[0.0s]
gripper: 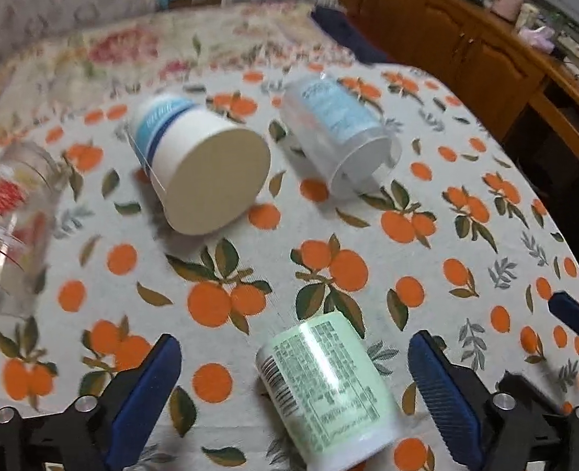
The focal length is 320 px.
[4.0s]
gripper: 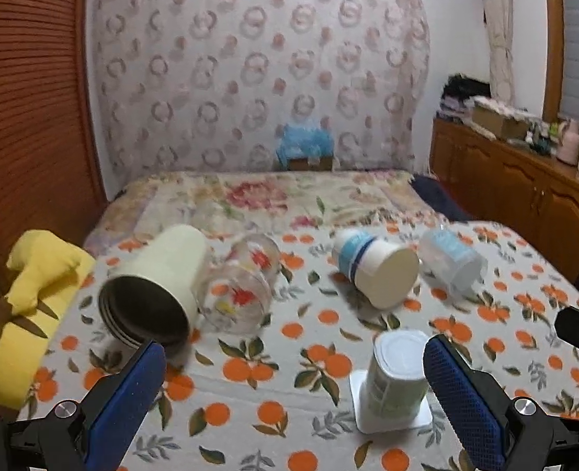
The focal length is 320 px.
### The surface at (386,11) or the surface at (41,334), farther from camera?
the surface at (386,11)

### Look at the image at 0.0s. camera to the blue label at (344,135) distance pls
18.7 cm

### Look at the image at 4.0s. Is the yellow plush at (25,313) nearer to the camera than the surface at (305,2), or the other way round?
the yellow plush at (25,313)

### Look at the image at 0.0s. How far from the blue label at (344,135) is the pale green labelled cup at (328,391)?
14.3 cm

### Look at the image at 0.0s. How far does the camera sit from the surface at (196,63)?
79.6 cm

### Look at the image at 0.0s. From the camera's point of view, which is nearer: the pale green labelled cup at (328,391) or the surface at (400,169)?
the pale green labelled cup at (328,391)

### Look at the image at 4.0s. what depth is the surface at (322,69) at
195.7 cm

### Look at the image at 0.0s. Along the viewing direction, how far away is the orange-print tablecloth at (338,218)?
21.7 cm

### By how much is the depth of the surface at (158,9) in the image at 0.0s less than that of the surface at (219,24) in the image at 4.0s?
31.6 cm

